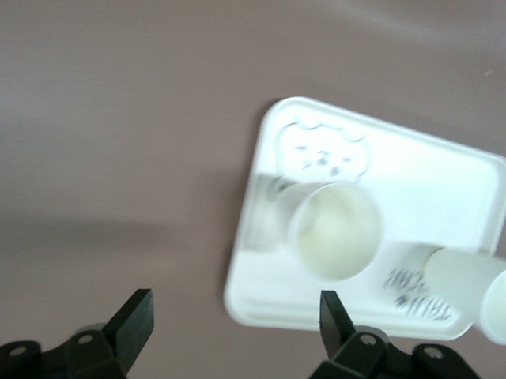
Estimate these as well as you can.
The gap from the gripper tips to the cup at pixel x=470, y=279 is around 25 cm.
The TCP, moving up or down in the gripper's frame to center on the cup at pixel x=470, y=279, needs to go 3 cm down.
